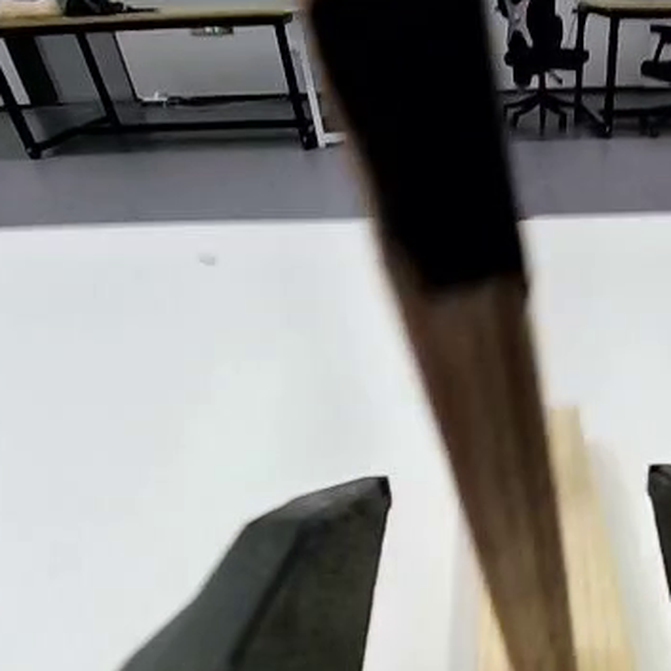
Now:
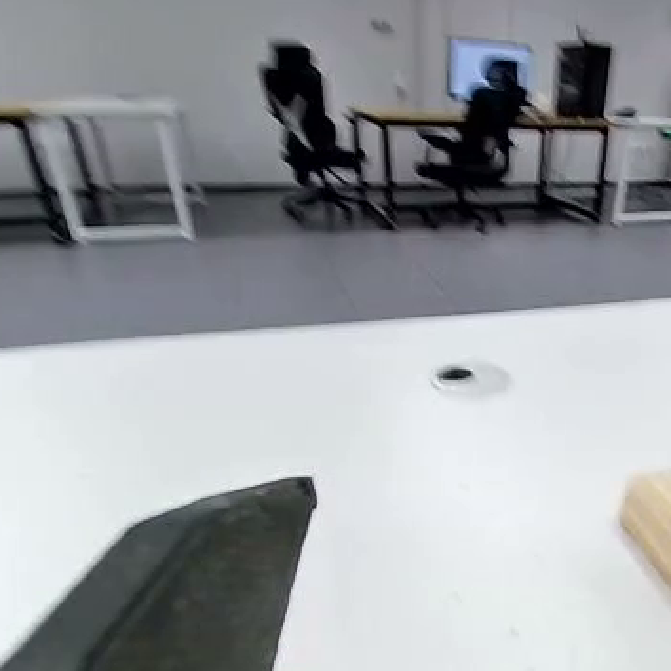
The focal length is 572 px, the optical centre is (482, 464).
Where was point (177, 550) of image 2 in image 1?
on the gripper
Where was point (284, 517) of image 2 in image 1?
on the gripper
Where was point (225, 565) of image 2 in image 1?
on the gripper
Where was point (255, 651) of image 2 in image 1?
on the gripper
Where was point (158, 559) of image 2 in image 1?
on the gripper
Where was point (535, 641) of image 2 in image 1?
out of view
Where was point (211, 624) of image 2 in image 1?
on the gripper
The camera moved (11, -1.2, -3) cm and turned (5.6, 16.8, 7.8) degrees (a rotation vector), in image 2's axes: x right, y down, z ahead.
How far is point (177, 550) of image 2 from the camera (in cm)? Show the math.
Same point in image 1: it moves with the camera, so can't triangulate
Depth ≈ 6.4 cm
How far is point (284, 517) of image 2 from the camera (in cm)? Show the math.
Same point in image 1: it moves with the camera, so can't triangulate
Depth ≈ 8.9 cm
